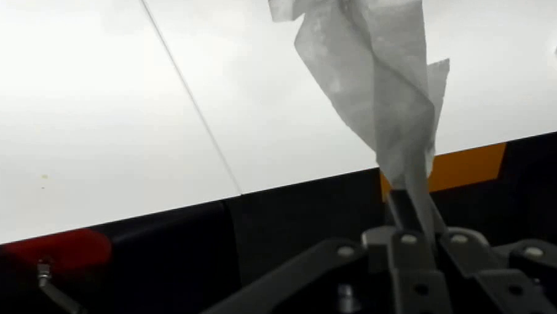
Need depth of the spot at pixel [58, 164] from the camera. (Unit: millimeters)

792 mm

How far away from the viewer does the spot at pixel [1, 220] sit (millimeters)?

894 mm

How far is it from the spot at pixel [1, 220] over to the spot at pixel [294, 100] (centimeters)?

60.1 cm

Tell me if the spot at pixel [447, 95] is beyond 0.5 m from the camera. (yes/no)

yes

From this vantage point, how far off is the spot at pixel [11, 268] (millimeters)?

2007 mm

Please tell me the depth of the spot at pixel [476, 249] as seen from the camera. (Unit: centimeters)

11.8 cm

